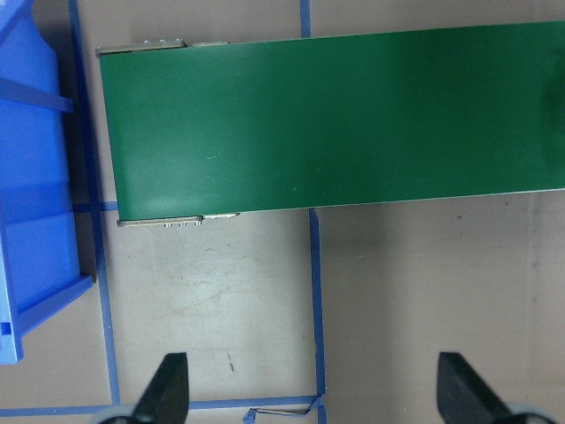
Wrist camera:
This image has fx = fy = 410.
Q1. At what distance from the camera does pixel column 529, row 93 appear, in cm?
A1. approximately 37.8 cm

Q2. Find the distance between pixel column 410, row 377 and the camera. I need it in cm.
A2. approximately 49.0 cm

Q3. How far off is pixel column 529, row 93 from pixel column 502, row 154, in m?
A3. approximately 0.060 m

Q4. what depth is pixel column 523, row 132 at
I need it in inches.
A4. approximately 15.0 in

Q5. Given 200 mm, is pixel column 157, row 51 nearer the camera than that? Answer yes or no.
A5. no

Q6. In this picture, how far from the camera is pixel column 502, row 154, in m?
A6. approximately 0.384 m

